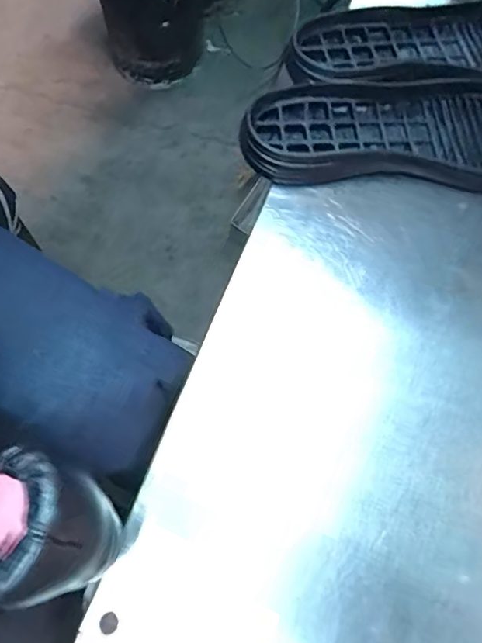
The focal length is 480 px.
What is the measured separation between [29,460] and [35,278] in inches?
5.89

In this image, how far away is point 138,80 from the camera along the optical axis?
4.550 feet

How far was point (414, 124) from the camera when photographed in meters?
0.410

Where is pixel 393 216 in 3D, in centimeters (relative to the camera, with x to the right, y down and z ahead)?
(11.4, -8.4, 37.7)

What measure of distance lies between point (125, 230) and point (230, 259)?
11.92 inches

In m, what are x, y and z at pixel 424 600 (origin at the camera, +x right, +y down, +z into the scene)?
(0.098, 0.152, 0.285)

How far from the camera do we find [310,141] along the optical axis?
0.387 meters

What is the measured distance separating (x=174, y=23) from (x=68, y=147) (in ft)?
1.513

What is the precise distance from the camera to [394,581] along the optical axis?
11.34 inches

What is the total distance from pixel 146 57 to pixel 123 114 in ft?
0.654

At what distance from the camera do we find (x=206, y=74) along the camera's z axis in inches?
59.97

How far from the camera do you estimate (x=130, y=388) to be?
29.3 centimetres

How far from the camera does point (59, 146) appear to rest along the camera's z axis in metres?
1.310

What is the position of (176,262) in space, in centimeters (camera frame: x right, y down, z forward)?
(-17.2, -15.8, 120.8)

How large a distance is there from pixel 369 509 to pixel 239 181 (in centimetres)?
110.7

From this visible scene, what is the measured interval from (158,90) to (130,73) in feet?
0.332

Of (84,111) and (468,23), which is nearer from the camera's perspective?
(468,23)

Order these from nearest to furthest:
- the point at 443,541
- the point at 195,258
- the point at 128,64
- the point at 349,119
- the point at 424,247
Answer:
the point at 443,541 < the point at 424,247 < the point at 349,119 < the point at 195,258 < the point at 128,64

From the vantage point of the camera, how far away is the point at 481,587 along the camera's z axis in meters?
0.289

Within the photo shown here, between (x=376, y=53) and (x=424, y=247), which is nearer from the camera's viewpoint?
(x=424, y=247)

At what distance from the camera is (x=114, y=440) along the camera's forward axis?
11.33 inches

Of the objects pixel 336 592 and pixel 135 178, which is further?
pixel 135 178

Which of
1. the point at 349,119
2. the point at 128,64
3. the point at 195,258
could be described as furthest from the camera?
the point at 128,64
